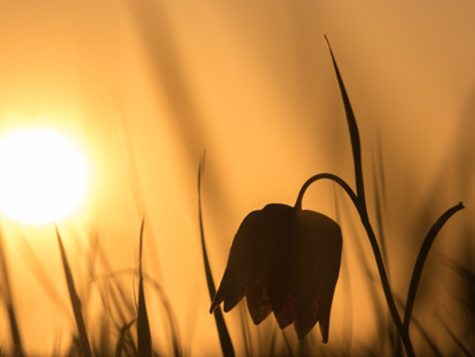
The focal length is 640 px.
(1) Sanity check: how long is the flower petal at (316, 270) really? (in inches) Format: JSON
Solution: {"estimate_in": 1.5}
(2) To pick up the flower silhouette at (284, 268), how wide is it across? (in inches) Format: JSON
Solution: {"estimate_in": 1.5}
